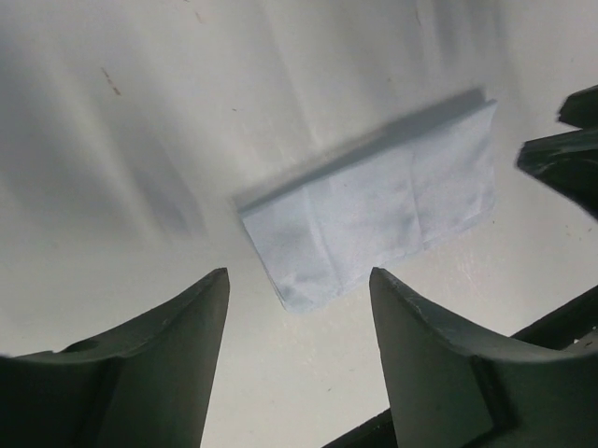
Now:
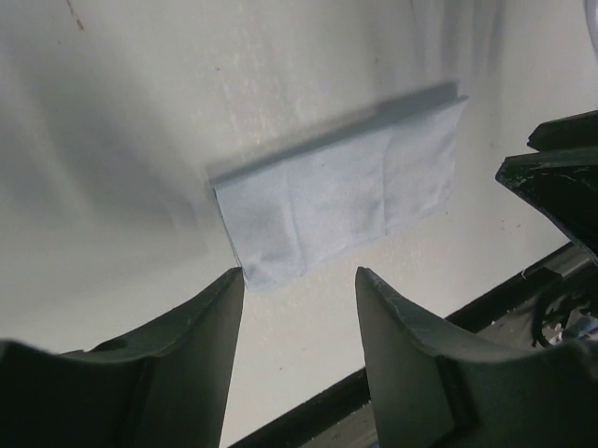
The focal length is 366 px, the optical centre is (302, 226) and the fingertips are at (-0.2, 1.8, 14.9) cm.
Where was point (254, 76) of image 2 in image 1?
[269, 111]
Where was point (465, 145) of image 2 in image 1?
[503, 149]
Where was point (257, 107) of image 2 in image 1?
[275, 139]
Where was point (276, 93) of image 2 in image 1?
[291, 124]
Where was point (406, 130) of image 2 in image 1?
[431, 142]
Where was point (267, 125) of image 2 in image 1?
[286, 154]
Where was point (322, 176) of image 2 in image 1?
[347, 196]
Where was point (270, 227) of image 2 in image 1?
[300, 248]
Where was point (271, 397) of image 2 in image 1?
[322, 419]
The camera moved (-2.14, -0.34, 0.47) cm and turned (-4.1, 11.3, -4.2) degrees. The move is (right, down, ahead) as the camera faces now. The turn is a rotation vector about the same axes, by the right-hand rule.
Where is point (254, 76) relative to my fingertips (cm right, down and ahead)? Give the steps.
Match in image 1: (269, 111)
Lens distortion: small
With the camera's turn undone = (269, 111) rotated by (4.1, -11.3, 4.2) degrees = (202, 72)
Disparity in x = 202 - 254 = -52 px
Pixels from centre = 202 - 302 = -100 px
Depth = (focal length · move right - pixels from centre · move ahead) / disparity = (366 · (-2.14) - (-100) · 0.47) / (-52) = (-783.24 - (-47)) / (-52) = -736.24 / (-52) = 14.2 cm
Right of the camera = (x - centre x) · depth / focal length = (254 - 302) · 14.2 / 366 = -1.9 cm
Down from the camera = (y - centre y) · depth / focal length = (76 - 226) · 14.2 / 366 = -5.8 cm
Offset = (right, down, depth) - fingertips = (-1.9, -5.8, 14.2) - (-0.2, 1.8, 14.9) = (-1.7, -7.6, -0.7) cm
Would closing now pinch that exact spot? no
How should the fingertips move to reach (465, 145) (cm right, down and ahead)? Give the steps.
Match in image 1: (503, 149)
Lens distortion: small
With the camera's turn undone = (503, 149) rotated by (4.1, -11.3, 4.2) degrees = (425, 140)
Disparity in x = 425 - 465 = -40 px
Pixels from centre = 425 - 302 = 123 px
Depth = (focal length · move right - pixels from centre · move ahead) / disparity = (366 · (-2.14) - 123 · 0.47) / (-40) = (-783.24 - 57.81) / (-40) = -841.05 / (-40) = 21.0 cm
Right of the camera ≈ 9.5 cm
Down from the camera ≈ -4.7 cm
Offset = (right, down, depth) - fingertips = (9.5, -4.7, 21.0) - (-0.2, 1.8, 14.9) = (9.7, -6.5, 6.1) cm
Would closing now pinch that exact spot? no
